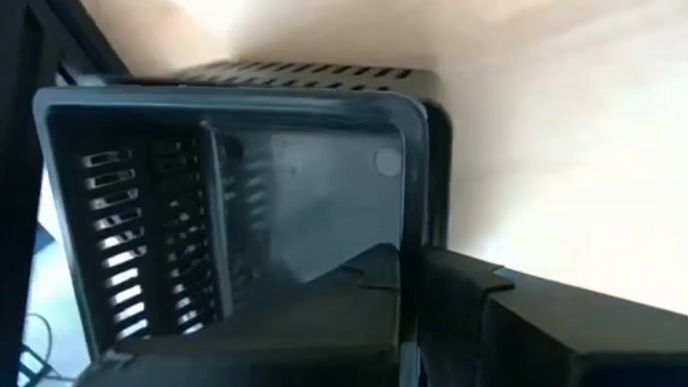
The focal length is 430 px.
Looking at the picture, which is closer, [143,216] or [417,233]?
[417,233]

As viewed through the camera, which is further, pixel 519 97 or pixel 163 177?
pixel 163 177

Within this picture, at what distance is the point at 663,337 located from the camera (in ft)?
0.14

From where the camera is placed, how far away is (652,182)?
0.13 m

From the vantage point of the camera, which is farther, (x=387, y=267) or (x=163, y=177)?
(x=163, y=177)

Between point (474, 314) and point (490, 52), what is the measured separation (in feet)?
0.30

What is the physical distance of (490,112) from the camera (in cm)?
14.0

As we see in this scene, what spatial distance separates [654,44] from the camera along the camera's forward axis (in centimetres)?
10.7

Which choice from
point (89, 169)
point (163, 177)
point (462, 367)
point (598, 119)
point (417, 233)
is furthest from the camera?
point (163, 177)

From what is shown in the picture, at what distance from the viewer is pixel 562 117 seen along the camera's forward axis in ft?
0.42

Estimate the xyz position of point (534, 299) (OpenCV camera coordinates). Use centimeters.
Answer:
(2.6, 1.4, 5.7)

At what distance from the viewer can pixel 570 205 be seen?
0.14 meters

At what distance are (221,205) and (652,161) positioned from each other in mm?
159

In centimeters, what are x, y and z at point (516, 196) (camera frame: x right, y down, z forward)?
(6.2, 0.1, 15.3)

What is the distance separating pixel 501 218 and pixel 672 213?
0.05 metres

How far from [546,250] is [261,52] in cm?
13.7

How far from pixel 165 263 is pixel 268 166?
0.184ft

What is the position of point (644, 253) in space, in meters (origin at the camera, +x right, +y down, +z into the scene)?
(0.102, 0.020, 0.141)

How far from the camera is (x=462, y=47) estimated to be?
13.3cm

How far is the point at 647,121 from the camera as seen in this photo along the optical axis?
0.12 metres

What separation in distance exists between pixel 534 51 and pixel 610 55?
0.02m

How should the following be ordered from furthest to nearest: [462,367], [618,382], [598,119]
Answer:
[598,119]
[462,367]
[618,382]

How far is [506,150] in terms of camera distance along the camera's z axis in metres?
0.14
